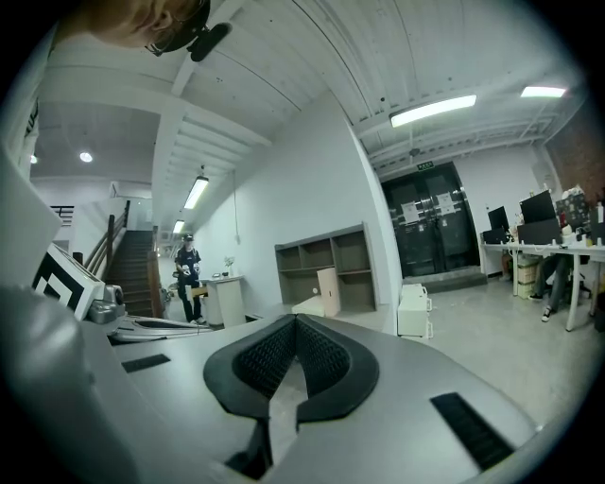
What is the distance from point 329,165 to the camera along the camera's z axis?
1.17m

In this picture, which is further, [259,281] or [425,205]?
[425,205]

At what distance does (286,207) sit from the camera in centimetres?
146.4

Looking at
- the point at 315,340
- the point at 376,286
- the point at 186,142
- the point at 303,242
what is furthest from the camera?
the point at 186,142

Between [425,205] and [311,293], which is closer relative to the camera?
[311,293]

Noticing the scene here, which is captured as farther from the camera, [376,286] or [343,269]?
[343,269]

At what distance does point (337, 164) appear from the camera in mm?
1122

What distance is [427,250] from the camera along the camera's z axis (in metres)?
2.63

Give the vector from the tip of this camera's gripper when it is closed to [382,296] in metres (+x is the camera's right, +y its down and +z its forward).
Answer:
(0.602, 0.339, 0.815)

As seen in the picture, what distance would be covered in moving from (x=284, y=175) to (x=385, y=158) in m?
2.03

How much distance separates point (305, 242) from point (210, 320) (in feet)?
6.56

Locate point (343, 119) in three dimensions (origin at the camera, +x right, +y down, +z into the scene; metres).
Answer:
(0.406, -1.157, 1.072)

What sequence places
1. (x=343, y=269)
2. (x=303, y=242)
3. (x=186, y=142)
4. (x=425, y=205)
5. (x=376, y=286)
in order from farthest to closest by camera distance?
(x=425, y=205)
(x=186, y=142)
(x=303, y=242)
(x=343, y=269)
(x=376, y=286)

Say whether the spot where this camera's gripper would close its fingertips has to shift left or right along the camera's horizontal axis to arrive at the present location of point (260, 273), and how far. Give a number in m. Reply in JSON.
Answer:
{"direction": "left", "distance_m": 0.499}

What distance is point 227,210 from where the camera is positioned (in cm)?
232.8

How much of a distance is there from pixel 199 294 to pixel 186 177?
6.618ft

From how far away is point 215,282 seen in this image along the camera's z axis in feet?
4.84

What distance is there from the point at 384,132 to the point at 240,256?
3.03m

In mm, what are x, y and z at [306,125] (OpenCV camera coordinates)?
(69, -1288, 1313)

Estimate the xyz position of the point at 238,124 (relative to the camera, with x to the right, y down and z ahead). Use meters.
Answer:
(-0.690, -1.322, 1.256)

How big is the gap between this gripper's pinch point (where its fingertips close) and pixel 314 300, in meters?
1.13

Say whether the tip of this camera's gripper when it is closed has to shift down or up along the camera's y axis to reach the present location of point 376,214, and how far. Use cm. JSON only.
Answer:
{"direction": "up", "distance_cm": 25.9}

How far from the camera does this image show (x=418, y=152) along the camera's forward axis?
5.720 feet

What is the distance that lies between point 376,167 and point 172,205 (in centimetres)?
484.0

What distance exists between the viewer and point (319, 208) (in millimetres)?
1231

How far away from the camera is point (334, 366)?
0.06 metres

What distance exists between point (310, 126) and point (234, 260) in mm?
2101
